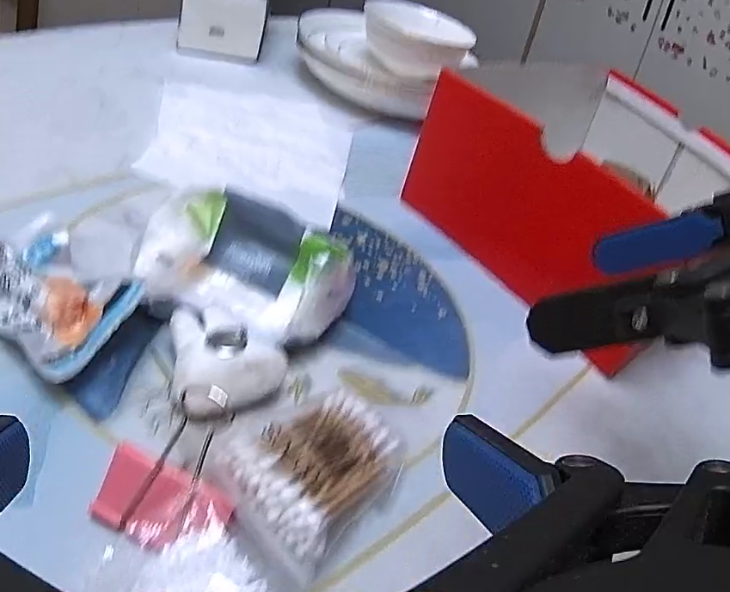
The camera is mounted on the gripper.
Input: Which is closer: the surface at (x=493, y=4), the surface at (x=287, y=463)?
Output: the surface at (x=287, y=463)
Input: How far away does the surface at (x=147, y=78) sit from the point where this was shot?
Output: about 53.6 centimeters
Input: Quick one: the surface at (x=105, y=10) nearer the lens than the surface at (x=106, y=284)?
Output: nope
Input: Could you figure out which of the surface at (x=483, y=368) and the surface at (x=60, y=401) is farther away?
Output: the surface at (x=483, y=368)
